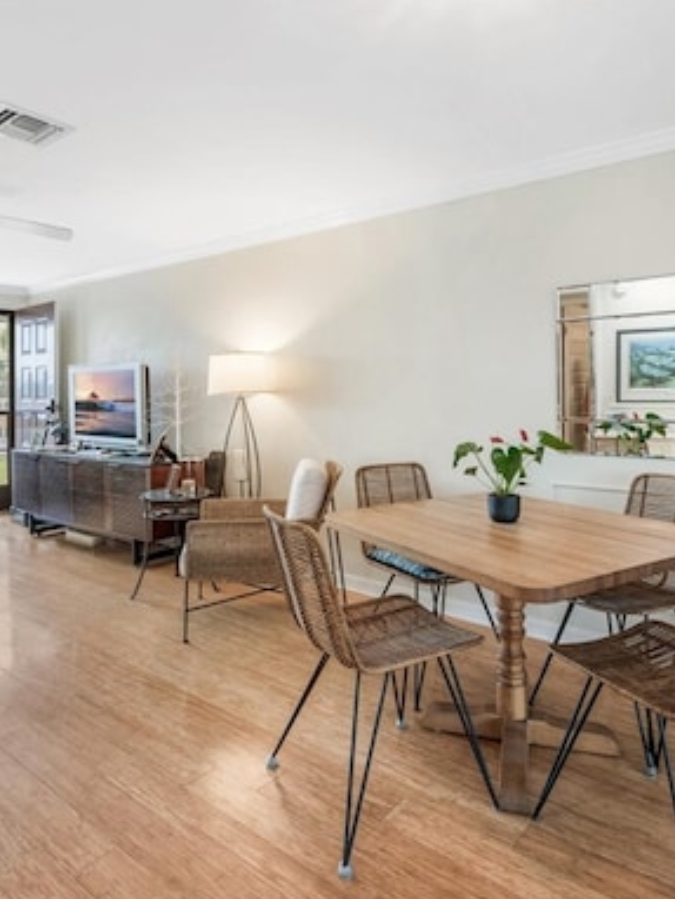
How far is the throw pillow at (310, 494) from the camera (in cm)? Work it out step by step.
Opposite edges: (313, 458), (303, 522)
True size ≈ 34.1 cm
Size in pixels = √((313 - 303)² + (522 - 458)²) = 65 px
Focal length ≈ 640 px
Distance from the camera = focal length · true size / size in pixels = 640 · 34.1 / 65 = 335.8 cm
